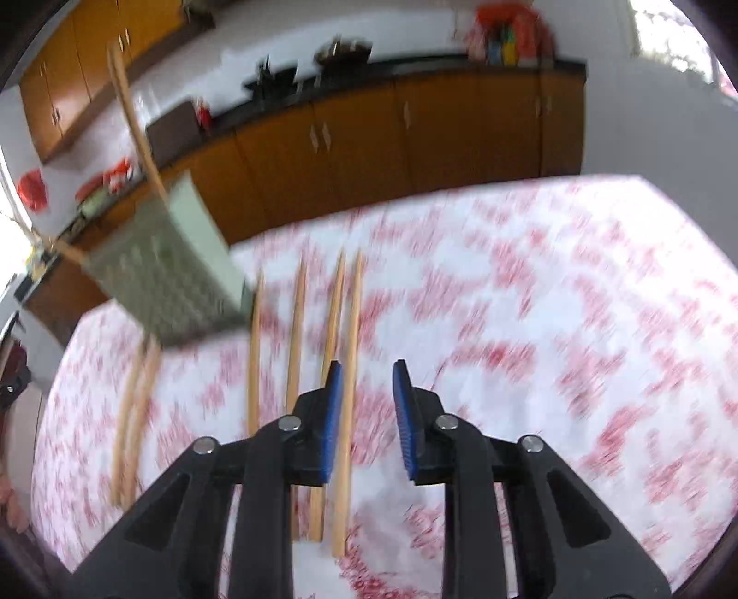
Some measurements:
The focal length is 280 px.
- distance camera the spot at pixel column 567, row 356
(Unit: inches) A rough figure will do. Just the number.
= 7
- The spot at pixel column 297, row 346 or the red-and-white floral tablecloth at column 531, row 323, farther from camera?
= spot at pixel column 297, row 346
- What's the straight distance from the spot at pixel column 182, row 343 over to the spot at pixel column 520, row 395? (Unit: inches) A rough figure will do. Just the number.
= 12
